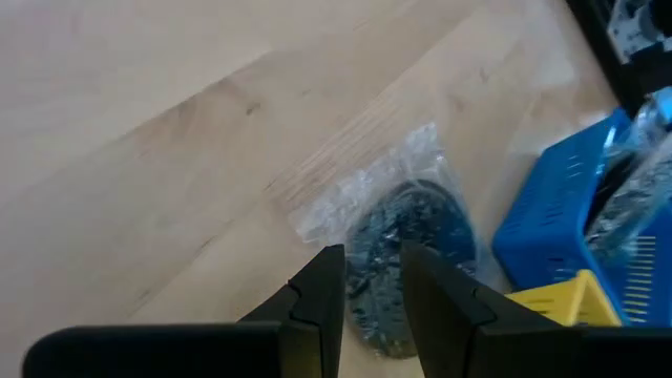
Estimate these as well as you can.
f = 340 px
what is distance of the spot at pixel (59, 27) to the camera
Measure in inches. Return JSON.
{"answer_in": 4.4}

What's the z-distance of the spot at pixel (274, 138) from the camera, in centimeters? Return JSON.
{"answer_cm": 14.6}

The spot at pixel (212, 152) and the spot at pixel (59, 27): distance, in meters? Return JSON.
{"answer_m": 0.062}

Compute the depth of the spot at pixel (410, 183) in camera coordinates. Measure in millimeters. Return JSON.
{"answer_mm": 183}

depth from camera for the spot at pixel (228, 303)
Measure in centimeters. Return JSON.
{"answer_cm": 12.1}

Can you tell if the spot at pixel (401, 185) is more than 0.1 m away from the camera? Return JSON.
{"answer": true}

